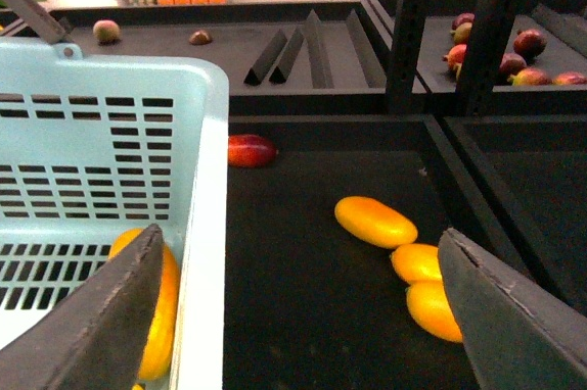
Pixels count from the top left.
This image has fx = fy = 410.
Q: Which is true of the shopping basket seen at x=68, y=147 compared with the oblong yellow-orange fruit seen at x=379, y=226: it is farther from the camera, or it is closer to the camera?
A: closer
Q: Is the oblong yellow-orange fruit seen at x=379, y=226 too wide to fit between gripper fingers that open to 130 millimeters? (yes/no)
A: no
Q: Answer right or left: where is the shopping basket seen at x=68, y=147 relative to the oblong yellow-orange fruit seen at x=379, y=226 in the photo?
A: left
Q: Within the camera frame, is the shopping basket seen at x=68, y=147 situated up or down from the oblong yellow-orange fruit seen at x=379, y=226?
A: up
